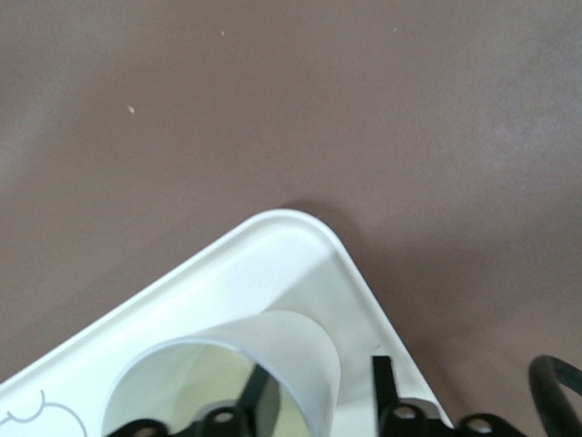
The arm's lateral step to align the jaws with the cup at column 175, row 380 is 0.062 meters to the left.
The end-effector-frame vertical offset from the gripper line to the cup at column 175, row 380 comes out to 0.007 meters down.
